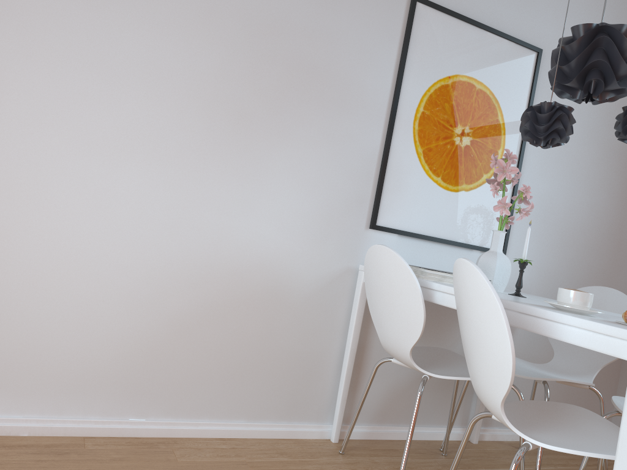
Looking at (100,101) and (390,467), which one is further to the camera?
(390,467)

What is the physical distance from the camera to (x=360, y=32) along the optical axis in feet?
7.59

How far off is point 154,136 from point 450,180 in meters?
1.36

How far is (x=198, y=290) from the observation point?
2.10 m

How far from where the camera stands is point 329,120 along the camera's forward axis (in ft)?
7.48

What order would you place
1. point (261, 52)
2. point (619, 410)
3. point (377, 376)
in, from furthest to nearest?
point (377, 376)
point (261, 52)
point (619, 410)

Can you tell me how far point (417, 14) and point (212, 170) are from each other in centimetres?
117

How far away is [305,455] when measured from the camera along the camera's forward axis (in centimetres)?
213

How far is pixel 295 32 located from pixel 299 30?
18 mm

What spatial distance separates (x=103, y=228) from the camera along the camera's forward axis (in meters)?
1.94

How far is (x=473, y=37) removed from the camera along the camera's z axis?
255 cm

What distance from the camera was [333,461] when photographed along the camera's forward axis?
2129mm

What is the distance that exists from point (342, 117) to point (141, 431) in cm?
148

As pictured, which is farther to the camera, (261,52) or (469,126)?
(469,126)

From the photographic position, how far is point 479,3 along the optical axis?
256cm

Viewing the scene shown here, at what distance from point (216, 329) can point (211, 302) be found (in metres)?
0.11

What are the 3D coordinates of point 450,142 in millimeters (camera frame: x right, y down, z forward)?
(714, -402, 2531)

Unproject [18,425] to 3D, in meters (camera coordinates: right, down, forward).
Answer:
(-0.95, 0.67, 1.85)

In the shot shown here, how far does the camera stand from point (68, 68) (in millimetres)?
1861

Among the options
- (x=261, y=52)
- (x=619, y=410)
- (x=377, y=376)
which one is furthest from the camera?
(x=377, y=376)

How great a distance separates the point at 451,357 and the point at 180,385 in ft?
3.64

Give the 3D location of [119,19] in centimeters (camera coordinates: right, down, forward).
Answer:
(-63, -74, 192)
